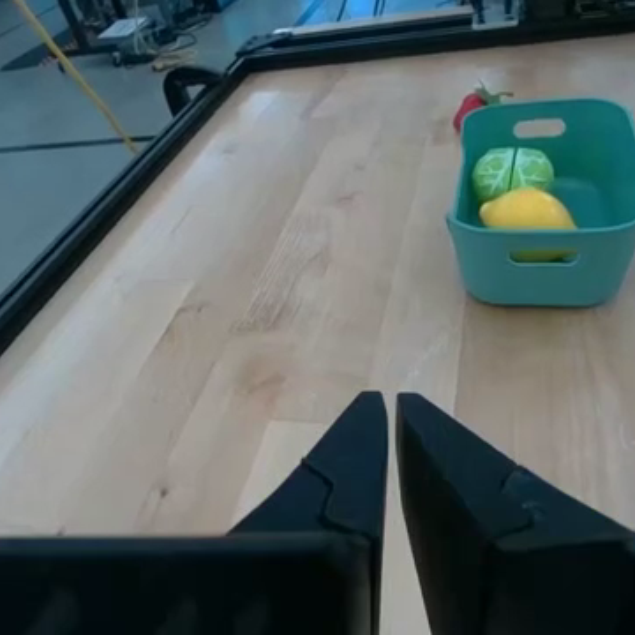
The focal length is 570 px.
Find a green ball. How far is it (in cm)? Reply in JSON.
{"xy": [510, 168], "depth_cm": 36.9}
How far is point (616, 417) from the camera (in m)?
0.265
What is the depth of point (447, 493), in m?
0.073
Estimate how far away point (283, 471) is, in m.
0.276
